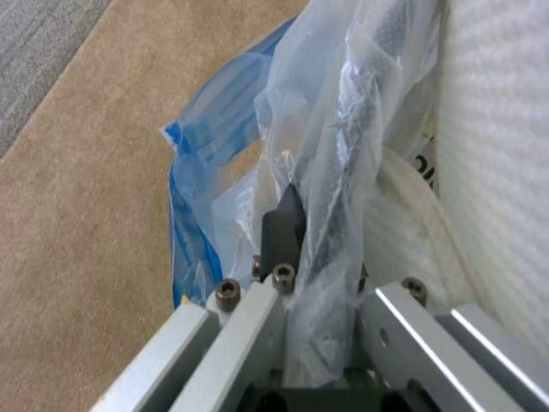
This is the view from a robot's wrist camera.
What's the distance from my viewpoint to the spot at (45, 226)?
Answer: 48.2 centimeters, roughly.
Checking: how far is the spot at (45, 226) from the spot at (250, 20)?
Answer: Best guess: 56.8 centimeters.
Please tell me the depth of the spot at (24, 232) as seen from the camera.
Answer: It's 47.4 centimeters away.
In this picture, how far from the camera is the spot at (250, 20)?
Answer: Approximately 72.3 centimeters.
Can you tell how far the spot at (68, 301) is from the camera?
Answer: It's roughly 44.9 centimeters from the lens.
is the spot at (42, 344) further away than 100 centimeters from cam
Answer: No.
